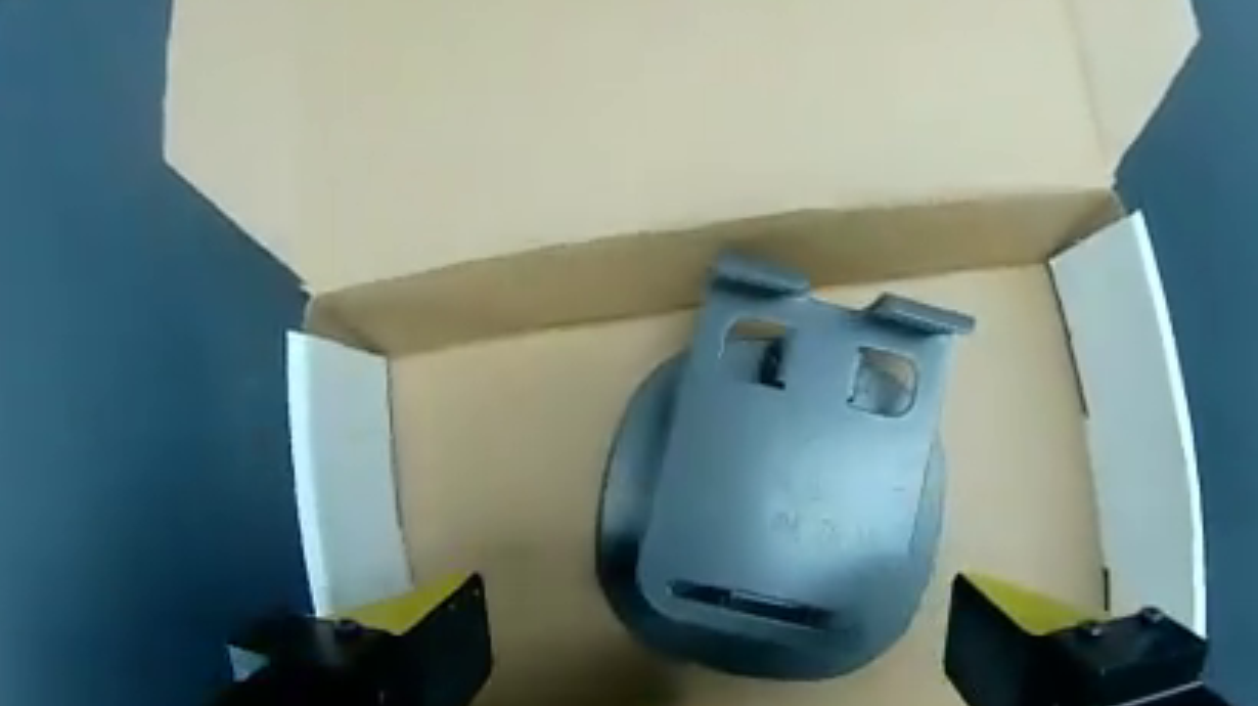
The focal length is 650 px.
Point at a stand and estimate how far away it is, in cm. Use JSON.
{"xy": [774, 498], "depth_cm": 14.2}
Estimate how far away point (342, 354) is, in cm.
13.9
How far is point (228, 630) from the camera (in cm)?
14.6
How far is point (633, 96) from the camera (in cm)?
12.7
